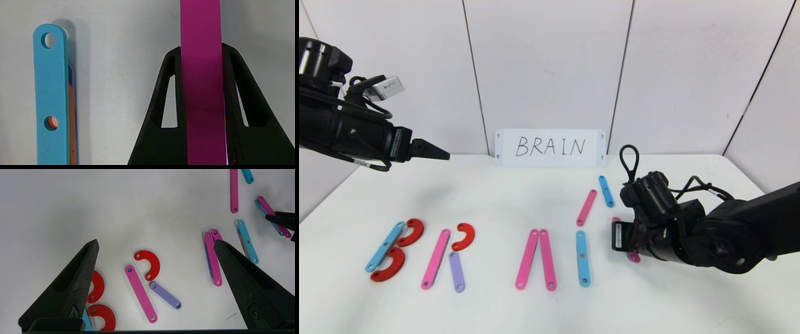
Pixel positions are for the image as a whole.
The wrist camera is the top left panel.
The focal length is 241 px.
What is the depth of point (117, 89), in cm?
14.7
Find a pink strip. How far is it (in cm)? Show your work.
Location: (199, 21)
Edge pixels: (181, 57), (221, 55)
Apparent size = √((221 - 181)² + (57 - 55)²) = 40 px
Physical size ≈ 2.0 cm
Distance = focal length × physical size / apparent size = 241 × 2.0 / 40 = 12.1 cm
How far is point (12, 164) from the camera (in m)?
0.16
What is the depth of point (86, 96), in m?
0.15
